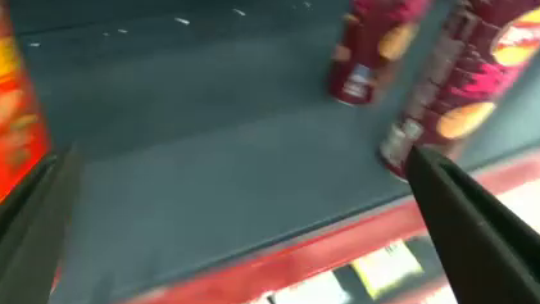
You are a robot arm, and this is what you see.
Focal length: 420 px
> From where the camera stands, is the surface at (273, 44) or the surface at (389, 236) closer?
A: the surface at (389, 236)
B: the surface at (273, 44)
A
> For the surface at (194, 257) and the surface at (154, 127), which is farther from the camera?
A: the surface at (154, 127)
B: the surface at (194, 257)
A
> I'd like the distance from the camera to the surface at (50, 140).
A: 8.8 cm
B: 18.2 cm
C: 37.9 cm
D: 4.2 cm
C
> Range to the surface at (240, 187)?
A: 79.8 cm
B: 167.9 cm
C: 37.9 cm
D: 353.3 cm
C
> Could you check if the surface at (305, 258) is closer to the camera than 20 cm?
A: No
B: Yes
A
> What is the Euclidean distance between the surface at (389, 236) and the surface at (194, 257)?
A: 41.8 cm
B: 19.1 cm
B
